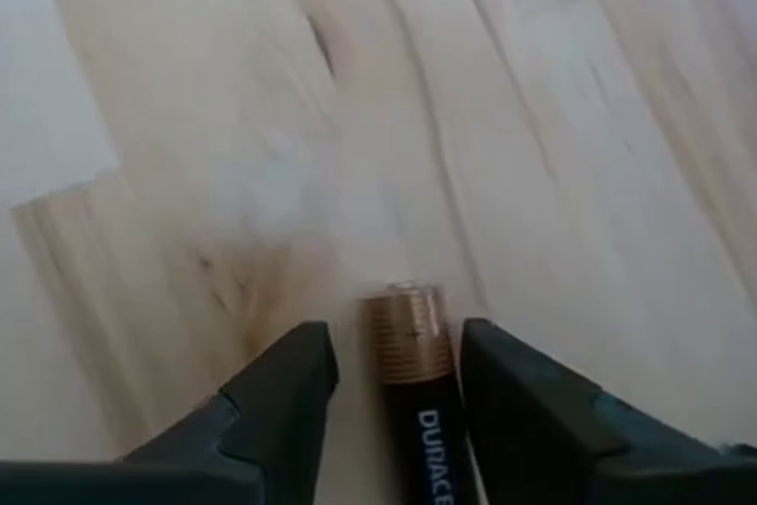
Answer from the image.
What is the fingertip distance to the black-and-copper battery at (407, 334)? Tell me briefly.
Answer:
The distance separating the black-and-copper battery at (407, 334) from the fingertips is 20 mm.
